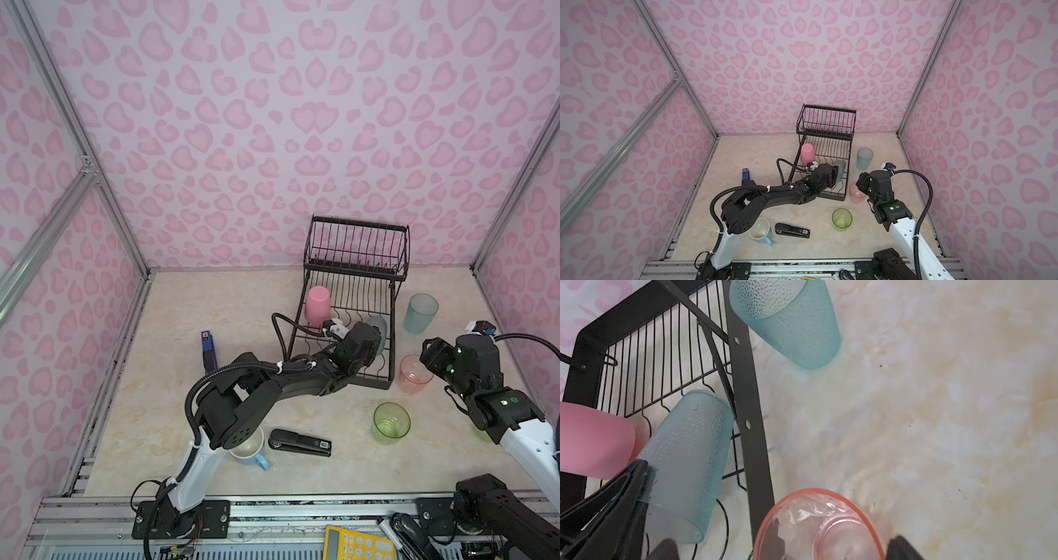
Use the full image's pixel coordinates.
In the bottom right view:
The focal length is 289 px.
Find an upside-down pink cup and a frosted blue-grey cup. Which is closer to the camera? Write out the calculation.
Upside-down pink cup: at (574, 439), depth: about 31.6 cm
Frosted blue-grey cup: at (686, 461), depth: about 22.8 cm
Comparison: 22.8 < 31.6
Answer: frosted blue-grey cup
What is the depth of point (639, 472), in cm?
20.7
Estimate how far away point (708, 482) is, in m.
0.230
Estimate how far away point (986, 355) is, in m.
0.247
